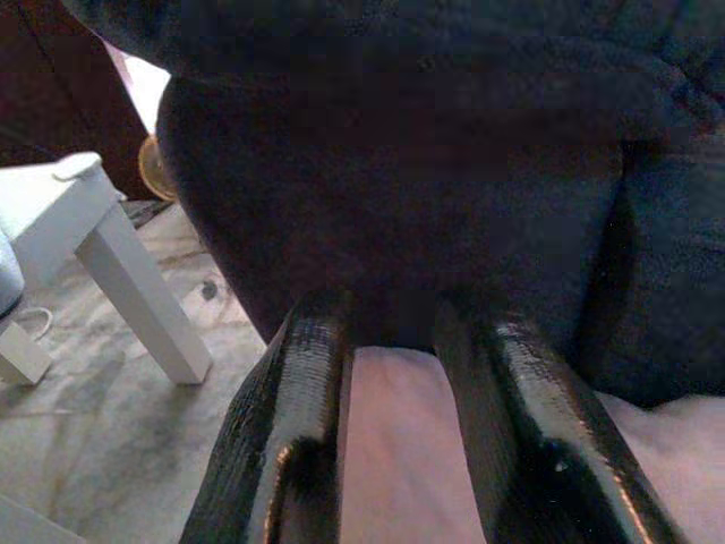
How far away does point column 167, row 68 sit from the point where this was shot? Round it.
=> 7 in
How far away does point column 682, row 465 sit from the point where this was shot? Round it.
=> 9 in
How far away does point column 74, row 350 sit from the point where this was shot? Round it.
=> 33 in
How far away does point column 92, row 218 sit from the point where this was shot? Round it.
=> 20 in
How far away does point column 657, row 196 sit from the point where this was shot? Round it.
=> 9 in
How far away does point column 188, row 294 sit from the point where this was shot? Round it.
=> 35 in
